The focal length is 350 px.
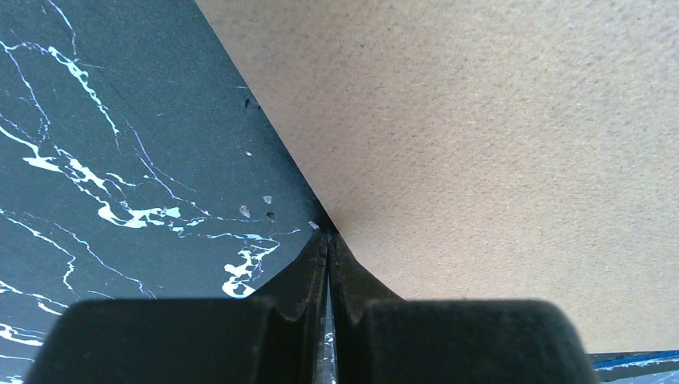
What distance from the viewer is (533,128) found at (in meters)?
0.104

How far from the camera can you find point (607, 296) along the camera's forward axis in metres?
0.180

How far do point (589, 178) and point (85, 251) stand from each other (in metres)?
0.202

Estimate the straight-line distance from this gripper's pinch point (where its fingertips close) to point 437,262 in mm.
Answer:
52

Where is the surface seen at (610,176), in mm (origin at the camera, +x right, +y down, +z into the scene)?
(96, -7, 119)

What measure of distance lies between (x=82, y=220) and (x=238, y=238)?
60 mm

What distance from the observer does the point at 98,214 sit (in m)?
0.132

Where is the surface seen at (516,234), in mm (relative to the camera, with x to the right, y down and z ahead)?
(76, 16, 142)

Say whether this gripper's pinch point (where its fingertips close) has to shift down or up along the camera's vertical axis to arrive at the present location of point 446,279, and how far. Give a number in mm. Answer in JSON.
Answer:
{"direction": "down", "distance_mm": 23}

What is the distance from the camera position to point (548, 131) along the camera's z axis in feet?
0.345

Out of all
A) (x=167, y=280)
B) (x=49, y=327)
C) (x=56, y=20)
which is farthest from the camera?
(x=49, y=327)

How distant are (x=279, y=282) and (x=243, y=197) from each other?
0.050 metres

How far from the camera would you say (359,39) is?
0.086 m

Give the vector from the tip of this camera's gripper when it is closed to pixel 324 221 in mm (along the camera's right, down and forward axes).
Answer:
(-1, -7, -9)

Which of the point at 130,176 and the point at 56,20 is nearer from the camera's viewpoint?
the point at 56,20

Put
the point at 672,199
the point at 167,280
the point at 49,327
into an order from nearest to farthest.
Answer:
the point at 672,199 → the point at 167,280 → the point at 49,327

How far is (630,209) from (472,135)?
0.079m

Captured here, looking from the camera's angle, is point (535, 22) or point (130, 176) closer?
point (535, 22)

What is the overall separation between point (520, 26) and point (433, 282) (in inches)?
4.80

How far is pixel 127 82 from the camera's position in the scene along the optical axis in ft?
0.307

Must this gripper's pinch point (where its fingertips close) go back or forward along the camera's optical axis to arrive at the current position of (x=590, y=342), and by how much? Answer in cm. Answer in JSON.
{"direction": "forward", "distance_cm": 7.5}

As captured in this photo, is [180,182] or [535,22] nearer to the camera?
[535,22]

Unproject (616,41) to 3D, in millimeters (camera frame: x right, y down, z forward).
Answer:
(71, -39, 85)

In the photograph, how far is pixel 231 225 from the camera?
0.140m

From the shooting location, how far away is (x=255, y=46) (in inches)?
3.41

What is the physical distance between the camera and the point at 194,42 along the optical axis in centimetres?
8.7
